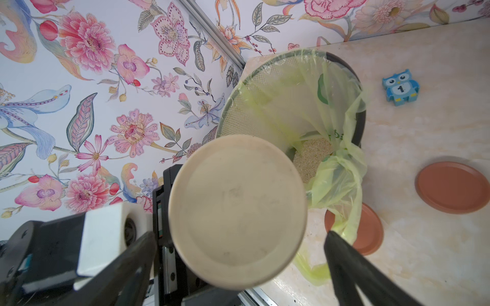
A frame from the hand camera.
If the photo is flipped horizontally, on which side of the round beige lid at x=237, y=204 would the reddish-brown lid at x=368, y=242 appear: right or left?

Left.

To slide the round beige lid at x=237, y=204 toward the reddish-brown lid at x=368, y=242, which way should I push it, left or right, from the camera's view?

Right.

Does the round beige lid at x=237, y=204 fall short of being as close to the camera as the reddish-brown lid at x=368, y=242?

No.

